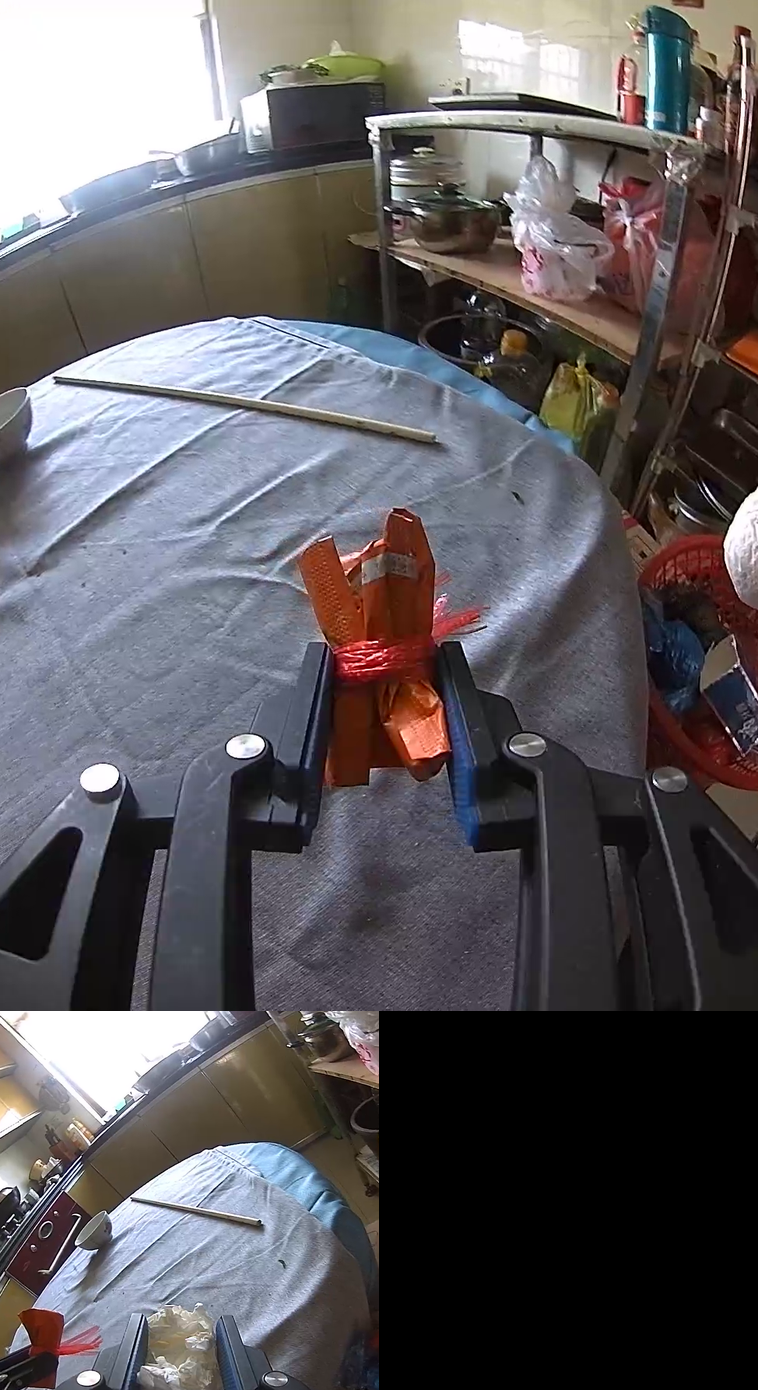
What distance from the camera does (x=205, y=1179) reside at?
61.8 cm

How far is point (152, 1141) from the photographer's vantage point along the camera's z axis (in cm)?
165.7

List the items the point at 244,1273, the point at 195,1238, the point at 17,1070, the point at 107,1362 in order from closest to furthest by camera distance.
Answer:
the point at 107,1362 → the point at 244,1273 → the point at 195,1238 → the point at 17,1070

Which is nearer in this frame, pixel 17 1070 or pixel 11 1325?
pixel 11 1325

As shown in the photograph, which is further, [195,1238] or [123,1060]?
[123,1060]

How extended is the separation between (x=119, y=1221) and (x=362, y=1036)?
73.2 cm

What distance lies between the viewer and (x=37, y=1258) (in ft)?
3.465

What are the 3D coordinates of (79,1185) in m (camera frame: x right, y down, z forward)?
(-0.591, -0.091, 1.545)

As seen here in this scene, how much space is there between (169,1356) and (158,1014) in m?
2.254

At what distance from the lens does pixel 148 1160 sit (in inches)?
67.45

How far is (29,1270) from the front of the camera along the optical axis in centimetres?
99.3

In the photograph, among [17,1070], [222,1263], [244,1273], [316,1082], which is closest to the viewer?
[244,1273]

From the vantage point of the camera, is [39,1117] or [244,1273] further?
[39,1117]

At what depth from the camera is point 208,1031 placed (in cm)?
162.2

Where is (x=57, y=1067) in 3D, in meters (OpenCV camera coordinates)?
(-1.007, -1.077, 2.021)

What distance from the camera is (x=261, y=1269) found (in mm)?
321

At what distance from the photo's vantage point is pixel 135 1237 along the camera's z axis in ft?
2.080

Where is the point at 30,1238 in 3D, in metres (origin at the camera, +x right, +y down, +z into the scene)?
(-0.641, 0.137, 1.080)

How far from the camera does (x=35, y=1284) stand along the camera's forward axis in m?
0.979

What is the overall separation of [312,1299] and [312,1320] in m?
0.019

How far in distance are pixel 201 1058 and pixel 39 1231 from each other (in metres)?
1.148

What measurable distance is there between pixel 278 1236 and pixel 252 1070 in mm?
1331

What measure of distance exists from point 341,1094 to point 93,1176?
136.8cm
